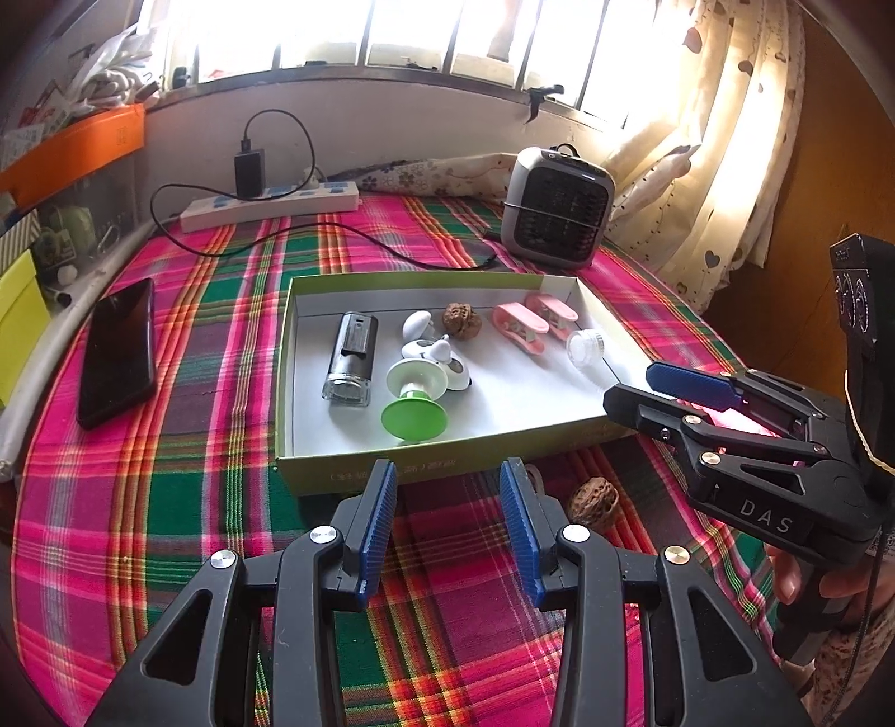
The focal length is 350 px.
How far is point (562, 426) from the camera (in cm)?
16.8
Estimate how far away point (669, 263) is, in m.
0.728
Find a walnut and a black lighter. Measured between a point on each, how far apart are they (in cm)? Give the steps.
Walnut: at (462, 320), depth ≈ 23.5 cm
Black lighter: at (350, 358), depth ≈ 18.9 cm
Gap across the image ≈ 7.1 cm
Depth gap = 23.5 - 18.9 = 4.6 cm
Straight-line distance = sqrt(gap across the image^2 + depth gap^2) = sqrt(7.1^2 + 4.6^2) = 8.5 cm
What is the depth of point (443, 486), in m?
0.171
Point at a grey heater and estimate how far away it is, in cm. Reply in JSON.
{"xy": [556, 203], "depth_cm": 32.6}
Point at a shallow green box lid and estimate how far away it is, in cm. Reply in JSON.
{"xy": [424, 476], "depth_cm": 16.3}
